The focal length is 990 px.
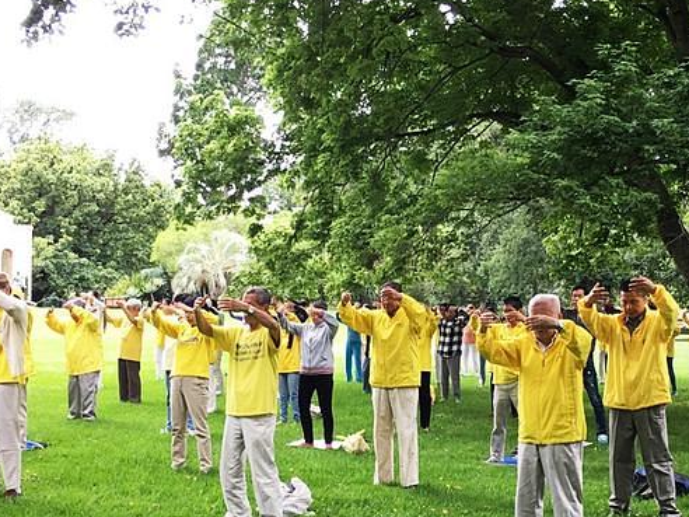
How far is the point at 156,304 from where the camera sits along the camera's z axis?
11.6m

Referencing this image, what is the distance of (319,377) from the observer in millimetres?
13019

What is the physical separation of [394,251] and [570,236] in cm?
347

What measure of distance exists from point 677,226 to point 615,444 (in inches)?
375

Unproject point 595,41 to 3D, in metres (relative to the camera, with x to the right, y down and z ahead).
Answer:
(4.41, -3.81, 17.17)

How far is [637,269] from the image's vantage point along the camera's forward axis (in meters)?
35.5

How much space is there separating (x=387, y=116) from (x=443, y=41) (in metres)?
1.58

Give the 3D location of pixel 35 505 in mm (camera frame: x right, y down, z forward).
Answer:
(-2660, 2138, 8794)

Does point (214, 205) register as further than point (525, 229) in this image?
No

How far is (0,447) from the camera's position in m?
9.16

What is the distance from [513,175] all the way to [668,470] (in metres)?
6.67

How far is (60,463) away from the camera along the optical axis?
36.4ft

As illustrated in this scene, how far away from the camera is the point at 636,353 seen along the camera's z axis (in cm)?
877

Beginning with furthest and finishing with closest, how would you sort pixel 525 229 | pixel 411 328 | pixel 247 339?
pixel 525 229 → pixel 411 328 → pixel 247 339

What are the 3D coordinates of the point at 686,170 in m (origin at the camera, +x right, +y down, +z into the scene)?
(4.85, -1.25, 13.70)

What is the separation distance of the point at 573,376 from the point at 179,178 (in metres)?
12.9

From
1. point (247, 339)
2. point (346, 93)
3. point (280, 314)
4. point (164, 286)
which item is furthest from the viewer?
point (164, 286)

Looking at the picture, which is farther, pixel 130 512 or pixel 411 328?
pixel 411 328

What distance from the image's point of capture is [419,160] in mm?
18030

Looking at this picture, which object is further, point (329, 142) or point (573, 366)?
point (329, 142)

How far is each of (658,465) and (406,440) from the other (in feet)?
8.80

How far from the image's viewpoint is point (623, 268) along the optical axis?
1314 inches

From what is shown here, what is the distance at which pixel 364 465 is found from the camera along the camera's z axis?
37.1 feet
